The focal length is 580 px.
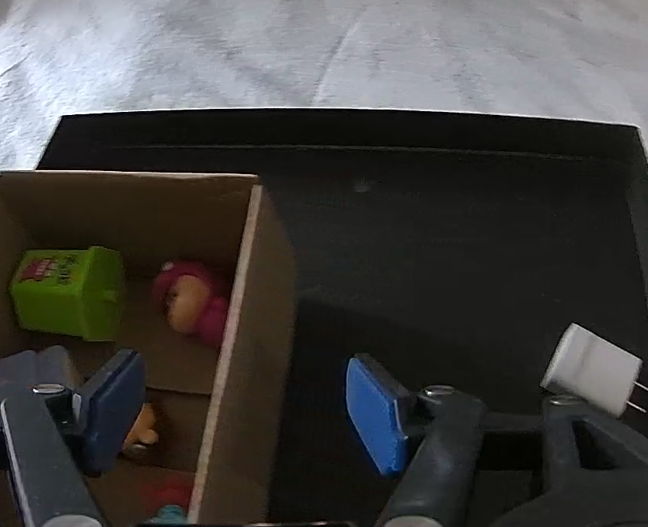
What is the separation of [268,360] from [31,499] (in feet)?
0.610

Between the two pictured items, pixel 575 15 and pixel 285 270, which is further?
pixel 575 15

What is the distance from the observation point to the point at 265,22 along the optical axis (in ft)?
1.558

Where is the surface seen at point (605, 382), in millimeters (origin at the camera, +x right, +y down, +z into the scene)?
(145, 61, 268)

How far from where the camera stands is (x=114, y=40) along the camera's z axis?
0.478 m

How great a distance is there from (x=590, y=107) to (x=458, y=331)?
0.715ft

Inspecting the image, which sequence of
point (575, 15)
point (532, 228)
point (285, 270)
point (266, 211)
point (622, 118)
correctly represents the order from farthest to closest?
point (575, 15) > point (622, 118) > point (532, 228) > point (285, 270) > point (266, 211)

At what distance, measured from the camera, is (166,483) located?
0.252m

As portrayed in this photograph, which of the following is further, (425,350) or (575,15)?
(575,15)

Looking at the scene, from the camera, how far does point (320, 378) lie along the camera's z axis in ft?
0.975

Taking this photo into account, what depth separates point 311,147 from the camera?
373mm

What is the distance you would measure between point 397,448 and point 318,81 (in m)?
0.375

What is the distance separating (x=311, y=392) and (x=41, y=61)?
16.12 inches

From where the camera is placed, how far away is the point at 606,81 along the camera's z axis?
0.406 m

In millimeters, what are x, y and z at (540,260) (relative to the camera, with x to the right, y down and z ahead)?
(127, 0, 323)

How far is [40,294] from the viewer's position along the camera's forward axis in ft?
0.873

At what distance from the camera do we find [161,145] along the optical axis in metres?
0.381

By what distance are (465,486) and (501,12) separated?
1.572ft

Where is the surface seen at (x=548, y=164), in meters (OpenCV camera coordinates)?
(0.149, -0.062, 0.356)

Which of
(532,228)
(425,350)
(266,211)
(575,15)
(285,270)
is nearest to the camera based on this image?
(266,211)

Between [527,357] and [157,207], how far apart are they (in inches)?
8.09

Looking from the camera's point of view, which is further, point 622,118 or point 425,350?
point 622,118

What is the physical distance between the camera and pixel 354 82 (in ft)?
1.397
